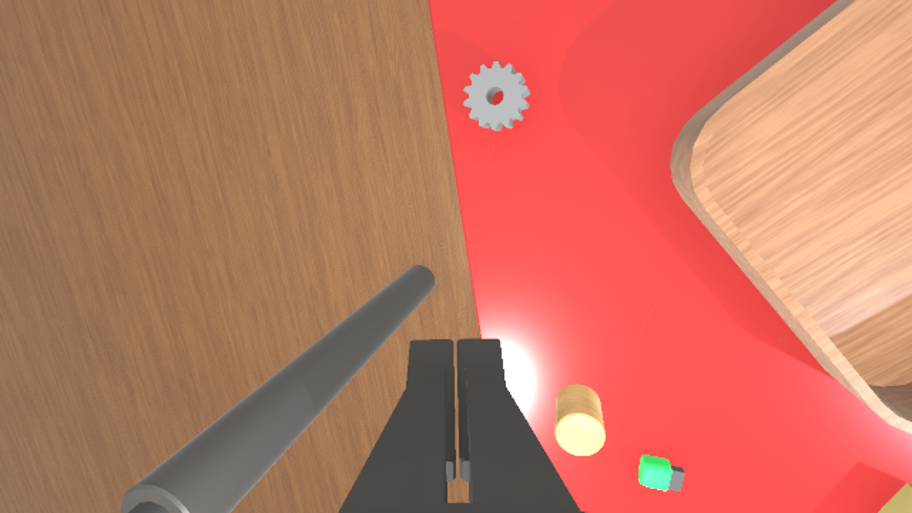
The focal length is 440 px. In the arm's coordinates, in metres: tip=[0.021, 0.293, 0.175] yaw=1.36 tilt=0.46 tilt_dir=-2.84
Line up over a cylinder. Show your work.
Cylinder: pixel (579, 421)
Going straight down, the gripper lands at: (526, 215)
Error right in the picture ~ 0.039 m
Error up in the picture ~ -0.128 m
Picture right, in the arm's axes = (cos(yaw), sin(yaw)) = (cos(1.36), sin(1.36)) = (0.209, 0.978)
Picture up, in the arm's axes = (-sin(yaw), cos(yaw)) = (-0.978, 0.209)
Move = error right * picture right + error up * picture up = 0.039 * (0.209, 0.978) + (-0.128) * (-0.978, 0.209) = (0.133, 0.011) m
Goal = tip + move = (0.021, 0.293) + (0.133, 0.011) = (0.154, 0.304) m
Length of the move = sqrt(0.133**2 + 0.011**2) = 0.133 m
Lined up to begin with (within 0.02 m)? 0.133 >= 0.02, so no
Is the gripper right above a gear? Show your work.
Gear: pixel (488, 90)
Going straight down, the gripper lands at: (526, 215)
Error right in the picture ~ -0.023 m
Error up in the picture ~ 0.079 m
Picture right, in the arm's axes = (cos(yaw), sin(yaw)) = (cos(1.36), sin(1.36)) = (0.209, 0.978)
Picture up, in the arm's axes = (-sin(yaw), cos(yaw)) = (-0.978, 0.209)
Move = error right * picture right + error up * picture up = -0.023 * (0.209, 0.978) + 0.079 * (-0.978, 0.209) = (-0.082, -0.006) m
Goal = tip + move = (0.021, 0.293) + (-0.082, -0.006) = (-0.061, 0.287) m
Length of the move = sqrt((-0.082)**2 + (-0.006)**2) = 0.082 m
Lined up (within 0.02 m)? 0.082 >= 0.02, so no
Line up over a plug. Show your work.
Plug: pixel (660, 473)
Going straight down, the gripper lands at: (526, 215)
Error right in the picture ~ 0.097 m
Error up in the picture ~ -0.179 m
Picture right, in the arm's axes = (cos(yaw), sin(yaw)) = (cos(1.36), sin(1.36)) = (0.209, 0.978)
Picture up, in the arm's axes = (-sin(yaw), cos(yaw)) = (-0.978, 0.209)
Move = error right * picture right + error up * picture up = 0.097 * (0.209, 0.978) + (-0.179) * (-0.978, 0.209) = (0.195, 0.057) m
Goal = tip + move = (0.021, 0.293) + (0.195, 0.057) = (0.216, 0.350) m
Length of the move = sqrt(0.195**2 + 0.057**2) = 0.203 m
Lined up to begin with (within 0.02 m)? 0.203 >= 0.02, so no
